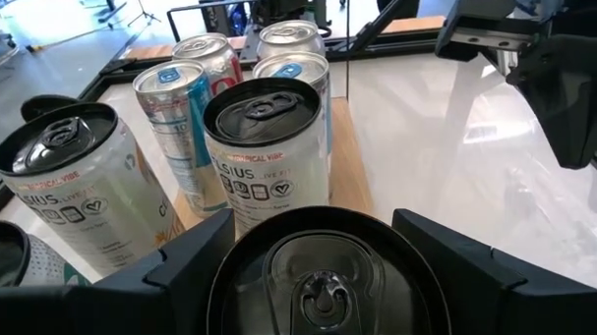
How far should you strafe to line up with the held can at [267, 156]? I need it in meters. The sideways correction needed to align the end effector with the held can at [267, 156] is 0.018 meters left.
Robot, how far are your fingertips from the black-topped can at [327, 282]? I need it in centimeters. From the end effector fingertips to the black-topped can at [327, 282] it is 3.5 centimeters.
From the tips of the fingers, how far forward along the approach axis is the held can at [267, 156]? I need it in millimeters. Along where the gripper points, the separation between its tips and the held can at [267, 156] is 35 millimeters.
